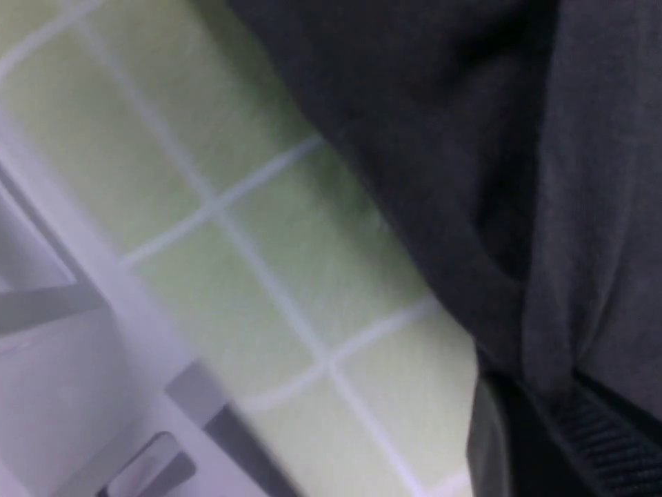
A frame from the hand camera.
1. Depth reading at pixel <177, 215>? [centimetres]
14.8 cm
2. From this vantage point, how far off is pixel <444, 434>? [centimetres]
16.2 cm
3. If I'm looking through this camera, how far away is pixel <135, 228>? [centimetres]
14.9 cm
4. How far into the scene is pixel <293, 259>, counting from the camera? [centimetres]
15.0 cm
